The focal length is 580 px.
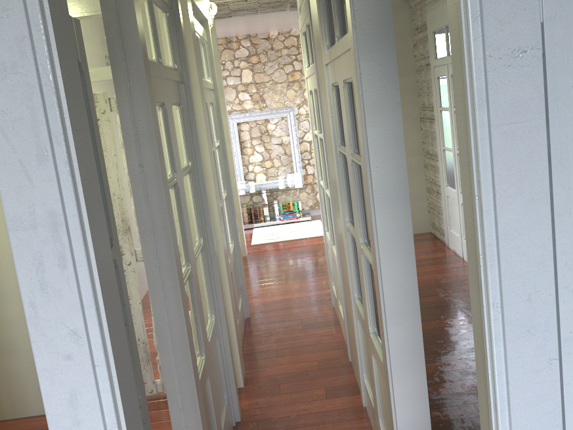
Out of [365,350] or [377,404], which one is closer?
[377,404]

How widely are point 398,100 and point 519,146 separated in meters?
1.20

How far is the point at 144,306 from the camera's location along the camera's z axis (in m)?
6.09

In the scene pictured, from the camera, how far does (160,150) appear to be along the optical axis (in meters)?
2.19

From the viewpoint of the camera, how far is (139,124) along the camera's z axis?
6.95ft

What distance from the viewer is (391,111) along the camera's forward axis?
214 centimetres

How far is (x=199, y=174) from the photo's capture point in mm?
3362

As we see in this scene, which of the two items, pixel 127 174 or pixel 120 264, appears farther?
pixel 127 174

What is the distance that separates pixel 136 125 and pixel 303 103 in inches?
288

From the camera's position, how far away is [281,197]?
9503 mm

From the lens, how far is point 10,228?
97cm

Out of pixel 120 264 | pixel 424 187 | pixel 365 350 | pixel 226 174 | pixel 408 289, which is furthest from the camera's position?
pixel 424 187

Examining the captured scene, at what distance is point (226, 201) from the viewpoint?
5.06 meters

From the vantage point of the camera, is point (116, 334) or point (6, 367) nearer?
point (116, 334)

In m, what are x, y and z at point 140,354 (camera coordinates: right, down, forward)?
(-1.01, 0.96, 4.06)

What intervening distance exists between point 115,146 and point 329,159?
140 centimetres

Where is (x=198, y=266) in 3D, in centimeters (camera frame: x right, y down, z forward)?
(-52, 30, 347)

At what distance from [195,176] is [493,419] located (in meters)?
2.45

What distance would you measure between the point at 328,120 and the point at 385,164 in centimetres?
144

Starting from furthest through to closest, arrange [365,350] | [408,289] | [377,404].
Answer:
[365,350]
[377,404]
[408,289]

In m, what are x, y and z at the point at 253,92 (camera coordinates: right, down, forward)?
(-0.53, -1.94, 9.18)

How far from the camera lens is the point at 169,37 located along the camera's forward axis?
3.10 metres

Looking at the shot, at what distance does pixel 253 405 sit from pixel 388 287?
1.93 meters
